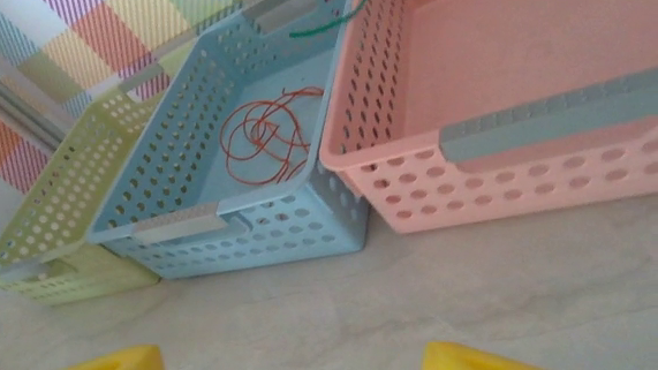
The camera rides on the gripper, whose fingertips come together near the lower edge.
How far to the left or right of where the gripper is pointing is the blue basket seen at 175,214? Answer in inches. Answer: left 2.8 in
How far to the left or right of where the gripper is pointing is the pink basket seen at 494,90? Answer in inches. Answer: right 5.7 in
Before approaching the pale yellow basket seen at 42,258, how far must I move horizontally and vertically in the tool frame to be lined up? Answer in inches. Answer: left 8.1 in, then down 5.5 in
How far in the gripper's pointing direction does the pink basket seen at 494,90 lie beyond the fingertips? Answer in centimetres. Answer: 24.6 cm
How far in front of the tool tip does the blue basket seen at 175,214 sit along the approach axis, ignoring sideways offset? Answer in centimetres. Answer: 18.7 cm
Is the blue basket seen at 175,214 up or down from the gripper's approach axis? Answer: down
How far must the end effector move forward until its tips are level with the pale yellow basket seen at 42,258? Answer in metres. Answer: 0.246 m
